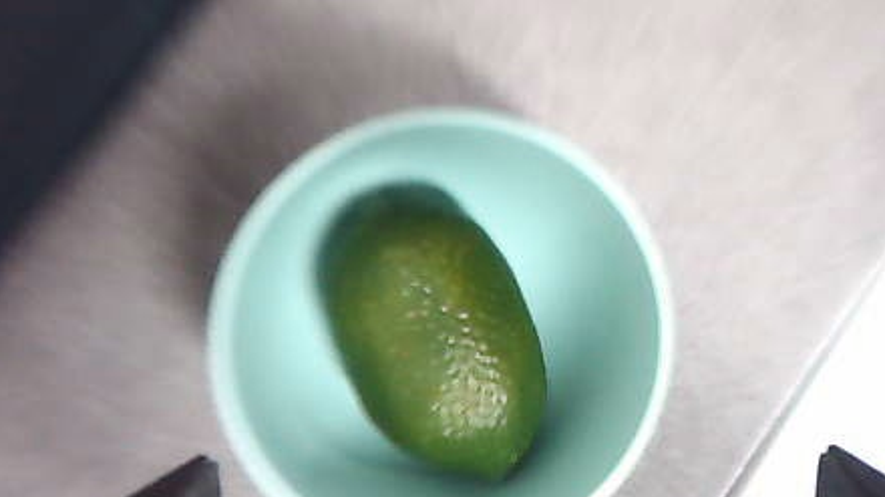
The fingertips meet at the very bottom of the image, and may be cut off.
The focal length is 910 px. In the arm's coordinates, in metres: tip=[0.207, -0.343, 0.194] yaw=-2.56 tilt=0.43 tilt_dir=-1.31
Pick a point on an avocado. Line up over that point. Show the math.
Avocado: pixel (435, 345)
Where the gripper would land: (460, 388)
Offset right in the picture ≈ -0.006 m
Offset up in the picture ≈ 0.012 m
Picture right, in the arm's axes = (cos(yaw), sin(yaw)) = (cos(-2.56), sin(-2.56)) = (-0.836, -0.549)
Picture up, in the arm's axes = (-sin(yaw), cos(yaw)) = (0.549, -0.836)
Move = offset right * picture right + offset up * picture up = -0.006 * (-0.836, -0.549) + 0.012 * (0.549, -0.836) = (0.012, -0.007) m
New position = tip + move = (0.207, -0.343) + (0.012, -0.007) = (0.219, -0.350) m
Length of the move = sqrt(0.012^2 + (-0.007)^2) = 0.014 m
Lined up already (within 0.02 m)? 0.014 < 0.02, so yes
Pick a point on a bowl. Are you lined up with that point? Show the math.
Bowl: pixel (578, 244)
Where the gripper would land: (460, 388)
Offset right in the picture ≈ 0.036 m
Offset up in the picture ≈ 0.040 m
Picture right, in the arm's axes = (cos(yaw), sin(yaw)) = (cos(-2.56), sin(-2.56)) = (-0.836, -0.549)
Picture up, in the arm's axes = (-sin(yaw), cos(yaw)) = (0.549, -0.836)
Move = offset right * picture right + offset up * picture up = 0.036 * (-0.836, -0.549) + 0.040 * (0.549, -0.836) = (-0.008, -0.053) m
New position = tip + move = (0.207, -0.343) + (-0.008, -0.053) = (0.199, -0.396) m
Length of the move = sqrt((-0.008)^2 + (-0.053)^2) = 0.054 m
Lined up (within 0.02 m)? 0.054 >= 0.02, so no
